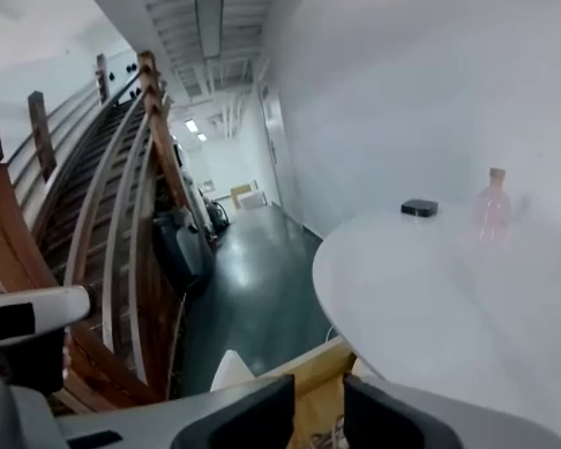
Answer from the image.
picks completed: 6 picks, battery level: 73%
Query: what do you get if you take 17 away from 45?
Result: 45 minus 17 is 28.
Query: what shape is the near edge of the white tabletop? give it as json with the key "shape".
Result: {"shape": "rounded"}
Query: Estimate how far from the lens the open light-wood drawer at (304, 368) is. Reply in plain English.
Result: The distance from the camera to the open light-wood drawer at (304, 368) comes out to 10.5 in.
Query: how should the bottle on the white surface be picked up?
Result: grip it gently around the body and keep it upright, since it could be breakable.
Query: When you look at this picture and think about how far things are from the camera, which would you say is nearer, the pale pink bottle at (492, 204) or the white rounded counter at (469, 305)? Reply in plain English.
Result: In this photo, of the pale pink bottle at (492, 204) and the white rounded counter at (469, 305), the one closer to the camera is the white rounded counter.
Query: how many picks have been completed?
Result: 6 picks have been completed.
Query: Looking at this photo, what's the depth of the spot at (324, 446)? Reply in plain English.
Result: The camera depth at the spot at (324, 446) is 6.7 in.
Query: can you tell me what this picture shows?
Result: a wide, tilted view of an indoor space with a white rounded table holding a bottle and a small dark box, a wooden railing on the left, and a long dark green floor leading to the back.
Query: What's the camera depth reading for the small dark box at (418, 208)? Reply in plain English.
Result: In this image, the depth of the small dark box at (418, 208) is roughly 14.5 in.
